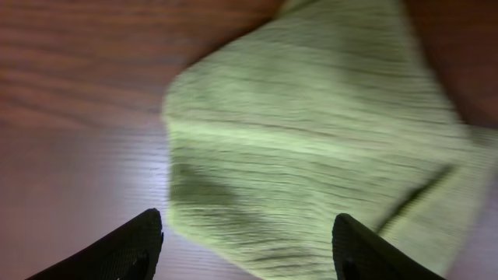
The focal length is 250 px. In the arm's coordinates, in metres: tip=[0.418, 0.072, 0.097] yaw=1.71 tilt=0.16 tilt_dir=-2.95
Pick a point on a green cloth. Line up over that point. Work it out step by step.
Green cloth: at (315, 129)
Where the gripper would land: (248, 146)
Gap right in the picture: about 0.052 m
Gap up in the picture: about 0.015 m
Picture right, in the arm's axes = (cos(yaw), sin(yaw)) = (cos(1.71), sin(1.71)) = (-0.139, 0.990)
Picture up, in the arm's axes = (-sin(yaw), cos(yaw)) = (-0.990, -0.139)
Move = gap right * picture right + gap up * picture up = 0.052 * (-0.139, 0.990) + 0.015 * (-0.990, -0.139) = (-0.022, 0.049) m
New position = tip + move = (0.418, 0.072) + (-0.022, 0.049) = (0.396, 0.121) m
Distance to move = sqrt((-0.022)^2 + 0.049^2) = 0.054 m
Lined up before the move (within 0.02 m)? 0.054 >= 0.02, so no
